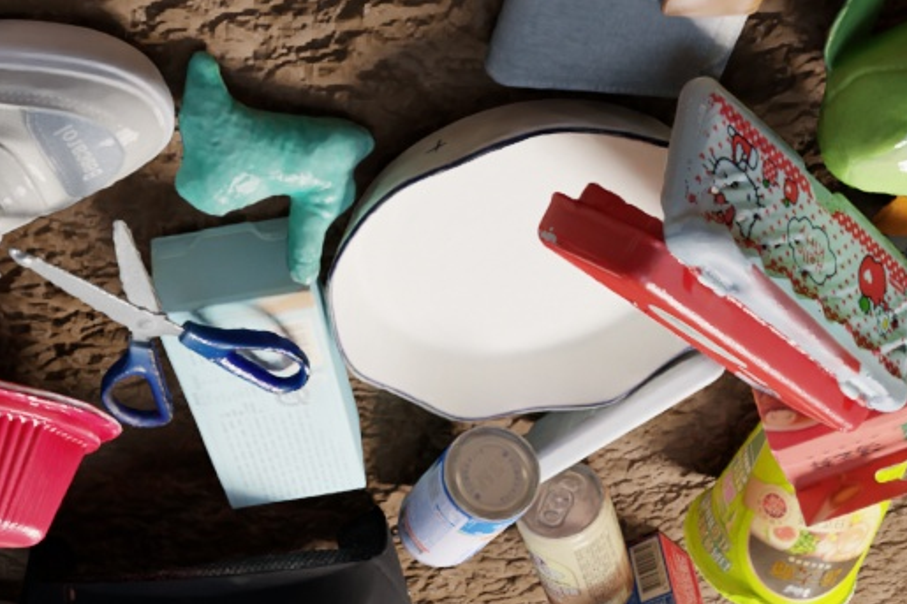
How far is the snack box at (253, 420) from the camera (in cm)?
80.9
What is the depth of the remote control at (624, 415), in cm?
87.8
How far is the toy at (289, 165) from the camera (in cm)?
69.6
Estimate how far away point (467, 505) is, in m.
0.878
